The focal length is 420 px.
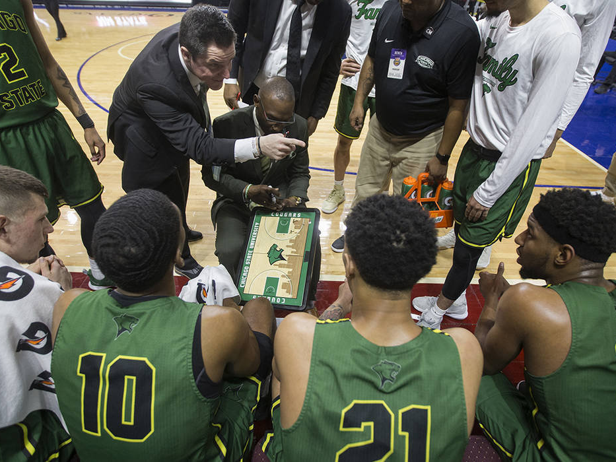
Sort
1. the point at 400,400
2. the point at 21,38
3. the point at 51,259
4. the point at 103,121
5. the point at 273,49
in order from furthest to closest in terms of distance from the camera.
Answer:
the point at 103,121 > the point at 273,49 > the point at 21,38 > the point at 51,259 > the point at 400,400

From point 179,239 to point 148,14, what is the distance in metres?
12.8

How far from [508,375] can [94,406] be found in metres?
2.08

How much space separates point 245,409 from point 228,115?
158 centimetres

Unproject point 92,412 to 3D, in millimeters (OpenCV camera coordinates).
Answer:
(-596, 500, 1141)

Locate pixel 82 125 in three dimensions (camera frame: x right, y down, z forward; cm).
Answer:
(-137, -64, 250)

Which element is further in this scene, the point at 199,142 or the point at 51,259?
the point at 199,142

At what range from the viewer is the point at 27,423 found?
133cm

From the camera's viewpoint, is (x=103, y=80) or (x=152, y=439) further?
(x=103, y=80)

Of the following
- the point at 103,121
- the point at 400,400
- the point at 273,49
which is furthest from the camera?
the point at 103,121

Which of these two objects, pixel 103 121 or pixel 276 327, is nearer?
pixel 276 327

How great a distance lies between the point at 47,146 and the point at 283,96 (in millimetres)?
1291

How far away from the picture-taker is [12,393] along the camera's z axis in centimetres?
124

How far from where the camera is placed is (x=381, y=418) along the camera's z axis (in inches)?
42.9

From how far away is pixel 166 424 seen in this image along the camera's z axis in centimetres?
115

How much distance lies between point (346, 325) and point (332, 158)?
3657mm

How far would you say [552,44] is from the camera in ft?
5.74

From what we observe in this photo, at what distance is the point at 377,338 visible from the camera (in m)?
1.16

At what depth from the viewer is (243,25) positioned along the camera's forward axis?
9.38 feet

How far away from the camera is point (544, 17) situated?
1802 millimetres

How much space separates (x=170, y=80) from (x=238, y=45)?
3.44 ft

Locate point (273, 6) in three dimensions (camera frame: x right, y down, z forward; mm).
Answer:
(-224, -1429, 2659)

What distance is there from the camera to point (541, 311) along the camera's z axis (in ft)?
4.44
